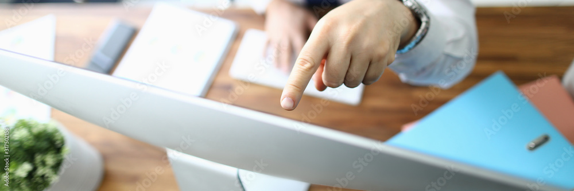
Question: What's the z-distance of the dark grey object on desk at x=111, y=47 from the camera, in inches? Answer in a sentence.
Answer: The dark grey object on desk at x=111, y=47 appears at a camera distance of 29.5 inches.

